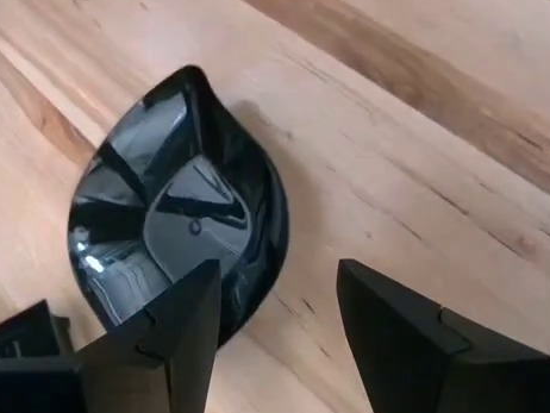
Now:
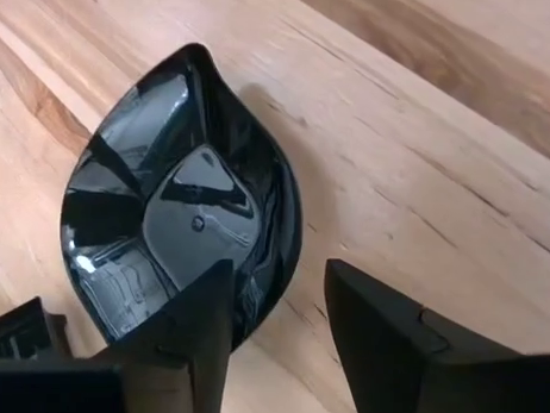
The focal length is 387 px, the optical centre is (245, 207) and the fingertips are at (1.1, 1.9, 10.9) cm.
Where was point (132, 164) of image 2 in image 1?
[138, 171]
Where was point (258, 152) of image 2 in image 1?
[251, 162]
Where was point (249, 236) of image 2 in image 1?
[241, 238]
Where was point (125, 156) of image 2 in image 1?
[132, 163]
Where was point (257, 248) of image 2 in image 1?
[249, 249]
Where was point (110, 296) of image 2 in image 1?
[120, 294]
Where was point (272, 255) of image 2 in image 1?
[262, 255]
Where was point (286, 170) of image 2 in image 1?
[274, 178]
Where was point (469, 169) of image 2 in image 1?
[435, 174]
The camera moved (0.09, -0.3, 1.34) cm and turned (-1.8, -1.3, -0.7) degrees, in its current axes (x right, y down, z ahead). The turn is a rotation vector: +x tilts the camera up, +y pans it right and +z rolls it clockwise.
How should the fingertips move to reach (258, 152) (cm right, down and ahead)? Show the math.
Match in image 1: (251, 162)
Lens distortion: small
Corrected for the turn = (251, 162) rotated by (1.8, 1.3, 0.7) degrees = (260, 150)
Shift in x = 260 - 258 = 2 px, too small to triangulate
Depth ~ 11.3 cm
Right of the camera = (x - centre x) * depth / focal length = (258 - 245) * 11.3 / 387 = 0.4 cm
Down from the camera = (y - centre y) * depth / focal length = (152 - 207) * 11.3 / 387 = -1.6 cm
Offset = (right, down, depth) - fingertips = (0.4, -1.6, 11.3) - (1.1, 1.9, 10.9) = (-0.7, -3.5, 0.4) cm
Would the fingertips close on that exact spot? no
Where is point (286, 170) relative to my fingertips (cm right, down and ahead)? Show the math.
Match in image 1: (274, 178)
Lens distortion: small
Corrected for the turn = (274, 178) rotated by (1.8, 1.3, 0.7) degrees = (283, 166)
Shift in y = 166 - 170 = -4 px, too small to triangulate
Depth ~ 11.2 cm
Right of the camera = (x - centre x) * depth / focal length = (286 - 245) * 11.2 / 387 = 1.2 cm
Down from the camera = (y - centre y) * depth / focal length = (170 - 207) * 11.2 / 387 = -1.1 cm
Offset = (right, down, depth) - fingertips = (1.2, -1.1, 11.2) - (1.1, 1.9, 10.9) = (0.1, -3.0, 0.3) cm
Would the fingertips close on that exact spot? no
